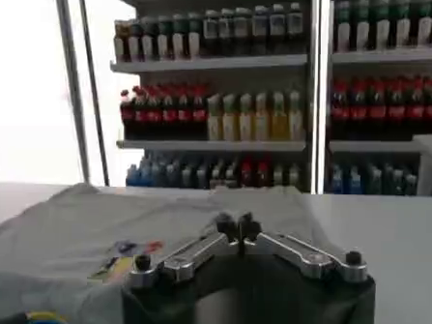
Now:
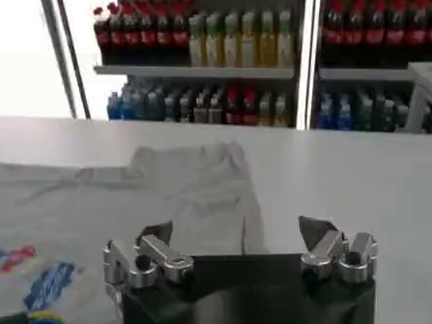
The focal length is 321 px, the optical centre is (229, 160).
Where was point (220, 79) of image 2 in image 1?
[235, 152]
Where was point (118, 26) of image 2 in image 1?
[142, 106]
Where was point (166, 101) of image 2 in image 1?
[183, 172]
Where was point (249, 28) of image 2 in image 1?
[263, 106]
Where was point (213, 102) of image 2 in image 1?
[228, 173]
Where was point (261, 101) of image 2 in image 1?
[274, 172]
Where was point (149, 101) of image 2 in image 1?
[167, 172]
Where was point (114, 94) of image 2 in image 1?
[133, 166]
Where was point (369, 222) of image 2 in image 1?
[408, 275]
